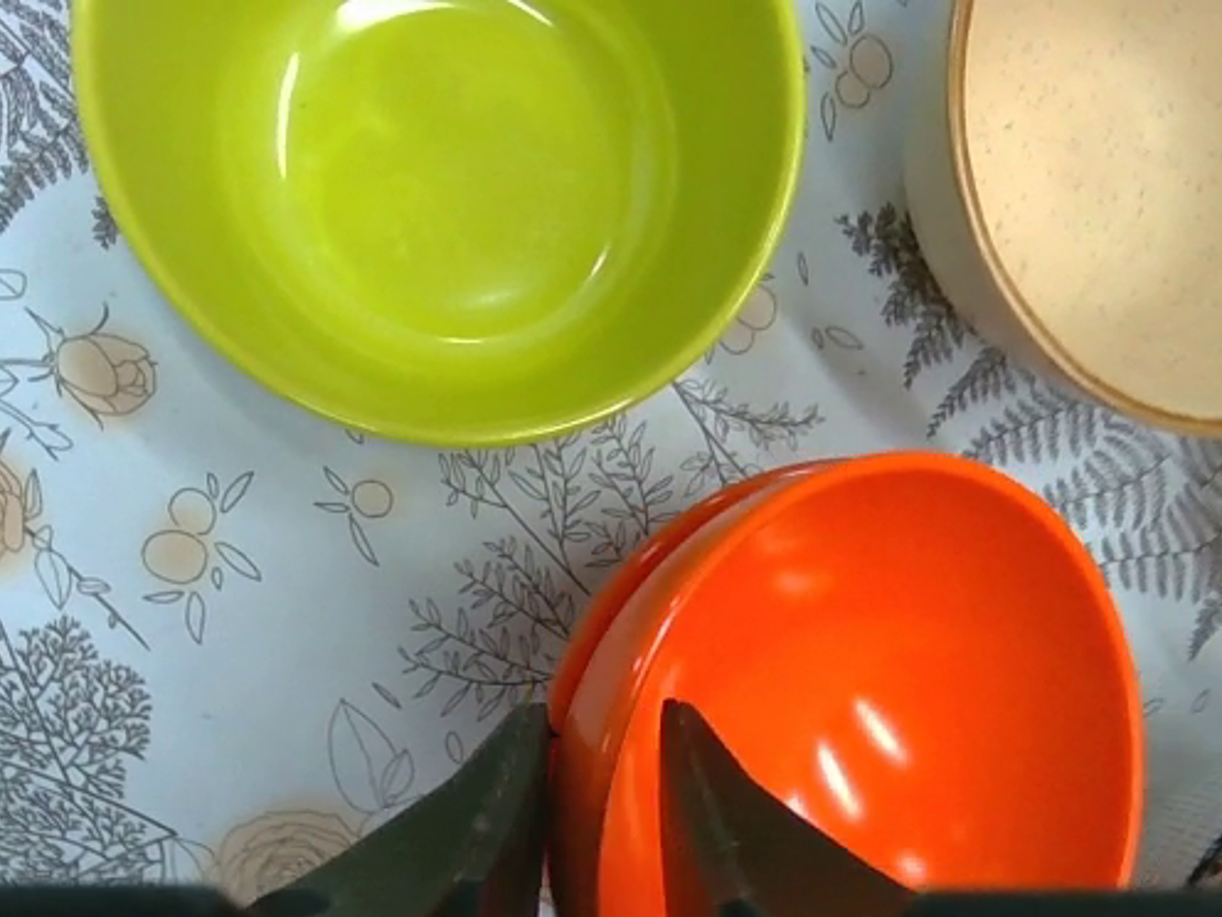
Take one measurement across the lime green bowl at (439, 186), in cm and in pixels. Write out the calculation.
True span: about 10.4 cm
Edge pixels: (119, 224), (784, 224)
Span in pixels = 784 - 119 = 665 px
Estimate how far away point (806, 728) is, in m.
0.18
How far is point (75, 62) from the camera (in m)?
0.14
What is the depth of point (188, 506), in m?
0.20
